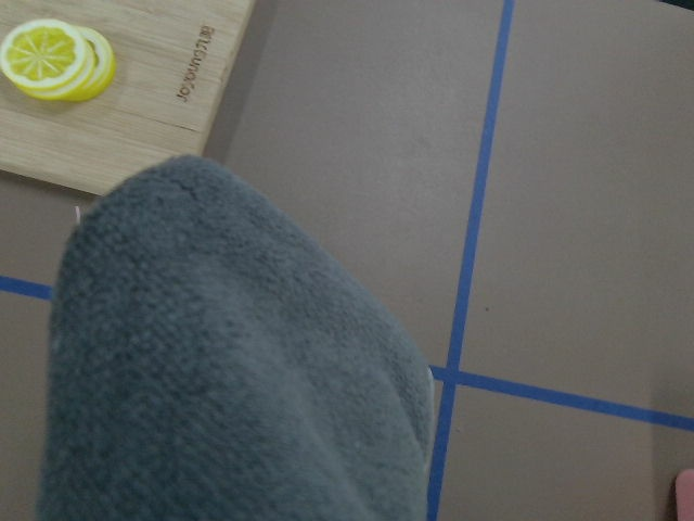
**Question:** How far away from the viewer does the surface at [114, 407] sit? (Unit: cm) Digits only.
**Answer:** 10.6

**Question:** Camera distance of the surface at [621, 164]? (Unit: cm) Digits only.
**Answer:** 43.9

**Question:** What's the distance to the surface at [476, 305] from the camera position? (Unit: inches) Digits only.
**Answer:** 15.5

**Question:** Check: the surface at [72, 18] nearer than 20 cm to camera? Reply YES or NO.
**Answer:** NO.

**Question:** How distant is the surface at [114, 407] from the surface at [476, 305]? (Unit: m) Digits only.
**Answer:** 0.325

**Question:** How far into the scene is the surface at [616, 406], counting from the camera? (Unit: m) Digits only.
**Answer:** 0.392

